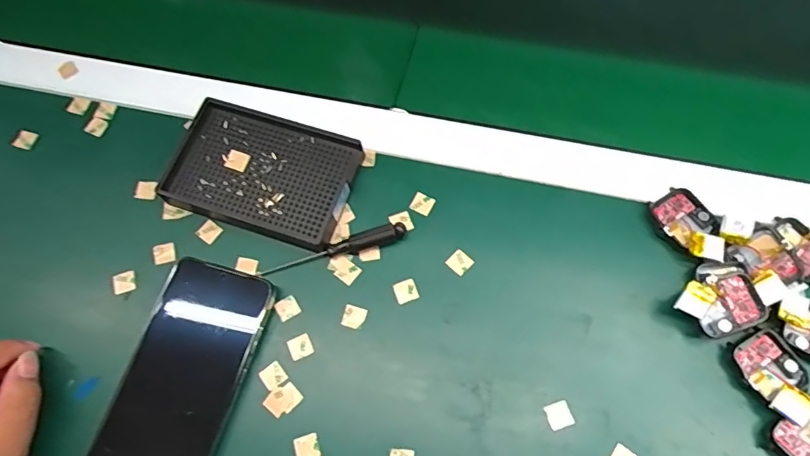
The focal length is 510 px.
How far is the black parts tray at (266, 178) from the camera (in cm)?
40.0
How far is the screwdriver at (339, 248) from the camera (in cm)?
38.3
